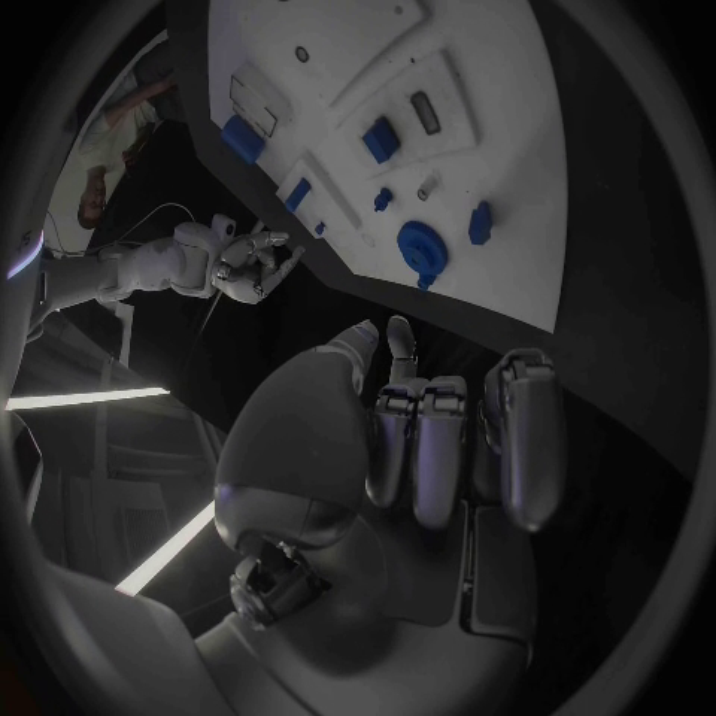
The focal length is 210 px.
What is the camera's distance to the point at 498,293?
0.185 meters

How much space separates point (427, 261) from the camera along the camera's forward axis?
204mm

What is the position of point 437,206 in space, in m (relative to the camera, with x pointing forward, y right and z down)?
(0.157, 0.069, -0.109)

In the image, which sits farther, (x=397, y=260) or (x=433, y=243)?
(x=397, y=260)

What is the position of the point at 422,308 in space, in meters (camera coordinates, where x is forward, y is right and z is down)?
(0.375, 0.118, -0.076)

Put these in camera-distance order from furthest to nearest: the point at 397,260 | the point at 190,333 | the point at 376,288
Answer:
the point at 190,333, the point at 376,288, the point at 397,260

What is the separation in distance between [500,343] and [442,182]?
0.214m

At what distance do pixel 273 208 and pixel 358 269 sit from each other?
250mm

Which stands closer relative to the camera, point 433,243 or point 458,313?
point 433,243

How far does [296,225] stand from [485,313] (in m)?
0.428

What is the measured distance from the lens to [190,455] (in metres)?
1.809

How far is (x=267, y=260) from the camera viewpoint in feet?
1.056

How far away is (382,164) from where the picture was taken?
5.75 inches

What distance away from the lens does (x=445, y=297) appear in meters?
0.289

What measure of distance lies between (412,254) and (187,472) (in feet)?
9.069

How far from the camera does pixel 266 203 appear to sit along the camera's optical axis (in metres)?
0.412

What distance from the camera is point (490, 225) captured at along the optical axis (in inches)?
4.90

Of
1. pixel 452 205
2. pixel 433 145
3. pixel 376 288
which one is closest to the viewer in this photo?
pixel 433 145

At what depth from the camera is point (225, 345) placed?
94.3 cm

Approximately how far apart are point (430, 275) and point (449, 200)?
10.4cm

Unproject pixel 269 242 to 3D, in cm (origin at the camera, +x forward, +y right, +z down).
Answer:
(30.8, -15.8, -15.9)

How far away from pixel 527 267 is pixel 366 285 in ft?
1.247

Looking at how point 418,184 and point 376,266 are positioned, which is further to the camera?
point 376,266
